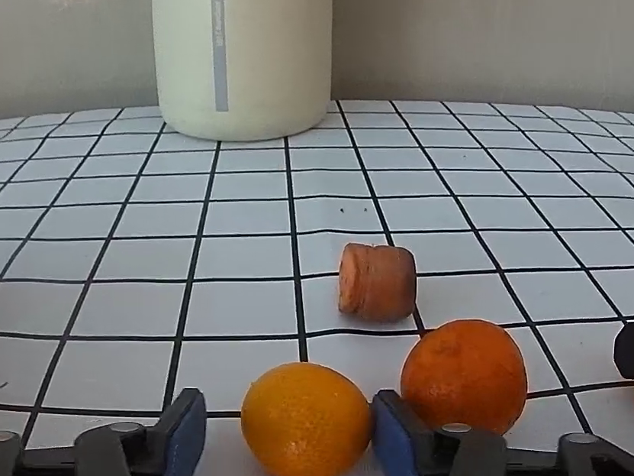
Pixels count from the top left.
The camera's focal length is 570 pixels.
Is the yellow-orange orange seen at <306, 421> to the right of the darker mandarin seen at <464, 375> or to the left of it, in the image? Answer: left
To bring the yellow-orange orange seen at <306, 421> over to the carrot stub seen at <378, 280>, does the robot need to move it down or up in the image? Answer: up
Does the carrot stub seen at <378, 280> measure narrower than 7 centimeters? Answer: yep
